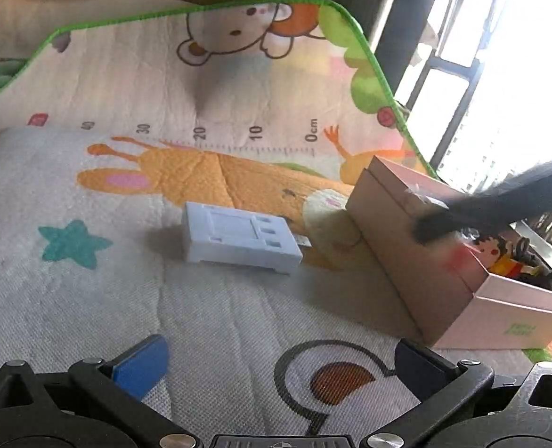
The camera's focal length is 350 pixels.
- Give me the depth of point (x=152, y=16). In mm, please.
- 570 mm
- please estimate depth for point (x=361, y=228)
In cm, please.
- 33.6 cm
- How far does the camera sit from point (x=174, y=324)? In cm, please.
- 16.7 cm
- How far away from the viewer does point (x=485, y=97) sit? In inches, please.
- 93.7 in
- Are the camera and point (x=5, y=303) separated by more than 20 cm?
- No
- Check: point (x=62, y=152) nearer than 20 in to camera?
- Yes
